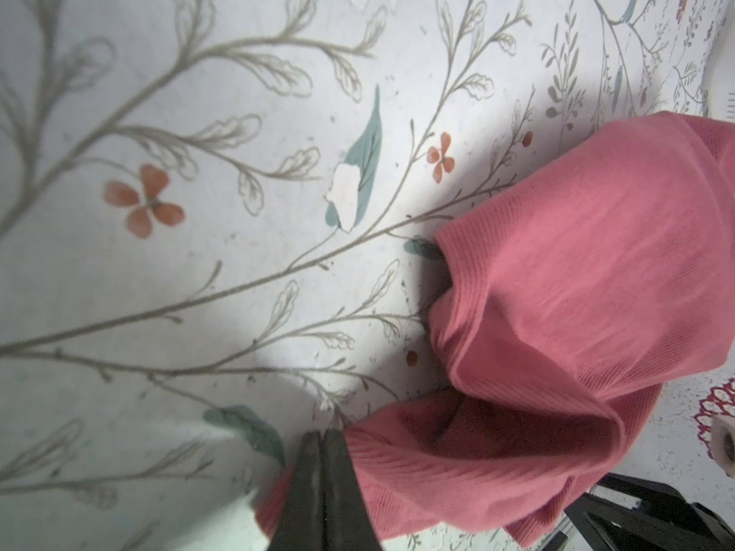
depth check: the point at (166, 276) beyond the point at (677, 271)? Reply YES or NO. NO.
Let me know the depth of the point at (134, 467). In cm, please. Roughly is fine. 6cm.
Report the point-to-point distance between the point at (429, 398) and the point at (166, 276). In cm, please. Roughly is fine. 11cm.
Along the viewing direction, how far away is the point at (500, 399)? In cm, please. Roughly is fine. 12cm.
